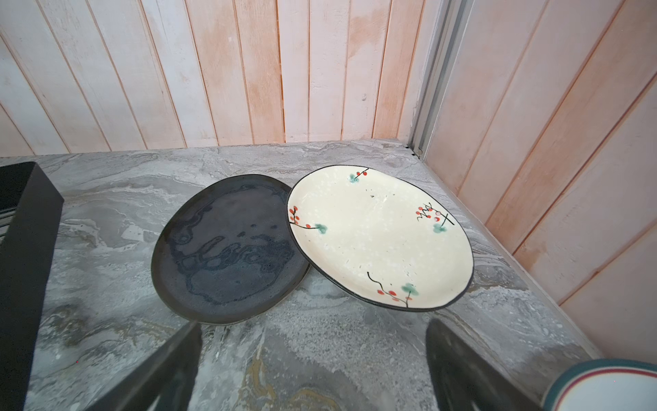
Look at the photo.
Is the cream plate @ [379, 237] further left than the gripper is? Reply YES or NO. NO
In which direction and by how much should the end effector translate sideways to align with the black plate @ [229, 263] (metres)? Digits only. Count right as positive. -0.083
